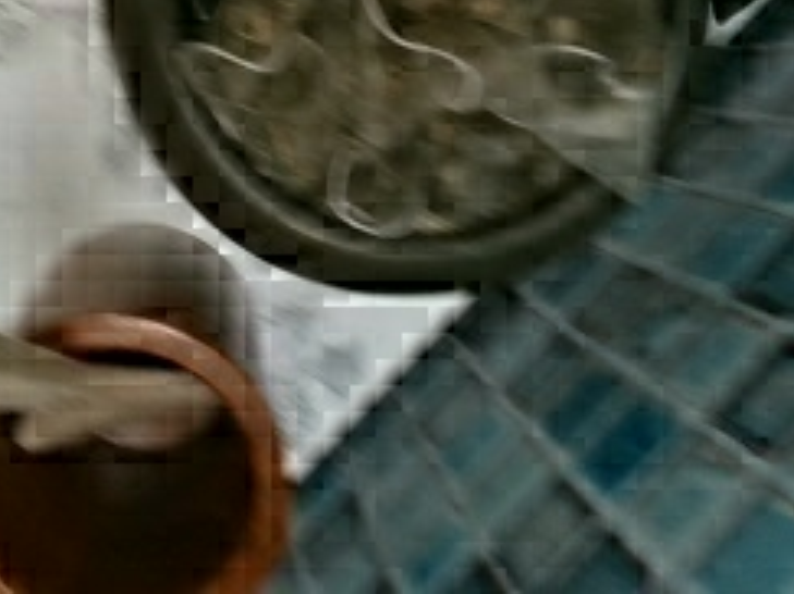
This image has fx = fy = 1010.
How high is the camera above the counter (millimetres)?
It's 393 mm up.
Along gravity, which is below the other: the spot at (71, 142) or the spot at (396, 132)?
It's the spot at (71, 142).
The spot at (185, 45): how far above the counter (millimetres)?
It's 143 mm up.
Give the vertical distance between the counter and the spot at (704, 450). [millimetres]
Its height is 157 mm.
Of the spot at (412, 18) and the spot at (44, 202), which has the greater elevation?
It's the spot at (412, 18).
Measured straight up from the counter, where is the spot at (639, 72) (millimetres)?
Its height is 149 mm.
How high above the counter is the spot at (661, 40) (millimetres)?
Its height is 148 mm.
